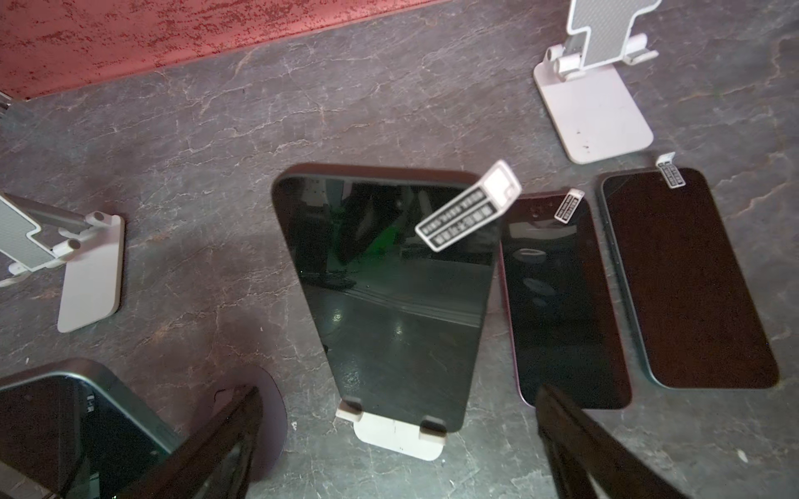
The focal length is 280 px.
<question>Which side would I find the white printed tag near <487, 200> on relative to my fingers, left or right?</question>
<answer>Right</answer>
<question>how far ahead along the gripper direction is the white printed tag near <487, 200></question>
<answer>Approximately 0.6 cm</answer>
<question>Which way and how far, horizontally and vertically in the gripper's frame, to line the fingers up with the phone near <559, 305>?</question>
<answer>Right 12.0 cm, then down 4.2 cm</answer>
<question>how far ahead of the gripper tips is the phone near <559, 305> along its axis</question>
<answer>Approximately 10.5 cm</answer>
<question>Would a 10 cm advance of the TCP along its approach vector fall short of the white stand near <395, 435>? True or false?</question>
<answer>False</answer>
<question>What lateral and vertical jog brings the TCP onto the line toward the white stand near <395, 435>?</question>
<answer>Left 0.0 cm, then down 11.6 cm</answer>
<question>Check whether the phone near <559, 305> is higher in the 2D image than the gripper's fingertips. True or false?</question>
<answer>True</answer>
